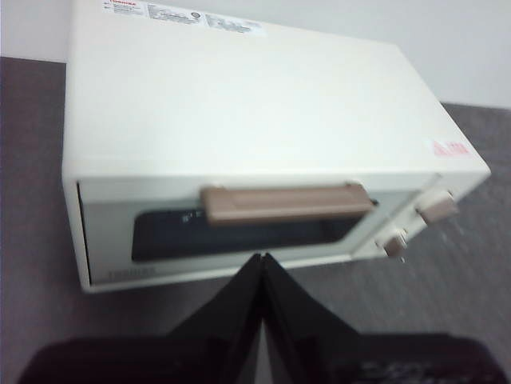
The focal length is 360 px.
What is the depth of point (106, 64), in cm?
26.7
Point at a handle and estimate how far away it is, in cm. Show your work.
Position in the image: (229, 207)
Edge pixels: (287, 188), (287, 220)
Span in pixels = 220 - 188 = 32 px
Physical span ≈ 2.3 cm
Depth = focal length * physical span / span in pixels = 360 * 2.3 / 32 = 25.9 cm
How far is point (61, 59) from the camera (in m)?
0.552
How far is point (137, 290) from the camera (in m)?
0.383
